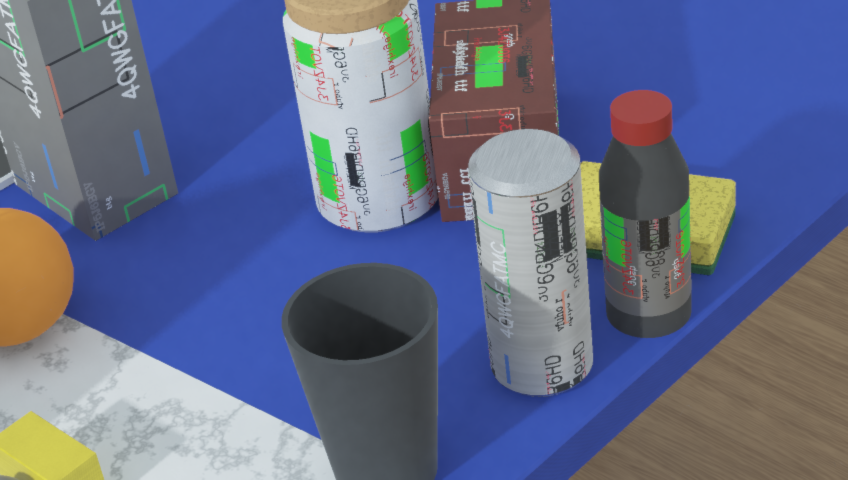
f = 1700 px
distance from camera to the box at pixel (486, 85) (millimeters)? 972 mm.
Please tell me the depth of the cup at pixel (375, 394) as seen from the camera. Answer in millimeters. 761 mm.
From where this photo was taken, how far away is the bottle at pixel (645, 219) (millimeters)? 846 mm.
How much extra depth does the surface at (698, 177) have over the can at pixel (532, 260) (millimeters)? 151 mm.
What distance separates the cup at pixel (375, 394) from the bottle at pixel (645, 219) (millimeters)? 176 mm.
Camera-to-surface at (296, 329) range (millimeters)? 789 mm.
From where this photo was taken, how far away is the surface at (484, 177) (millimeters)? 794 mm.
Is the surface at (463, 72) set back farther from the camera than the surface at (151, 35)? No.
